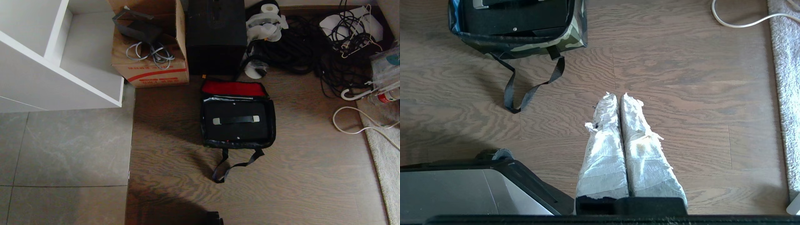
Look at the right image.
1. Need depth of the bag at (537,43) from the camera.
45.5 cm.
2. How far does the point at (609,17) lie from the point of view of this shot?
61.5 cm.
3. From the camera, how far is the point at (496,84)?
63.3 cm.
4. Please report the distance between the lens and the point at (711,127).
59.1 cm.
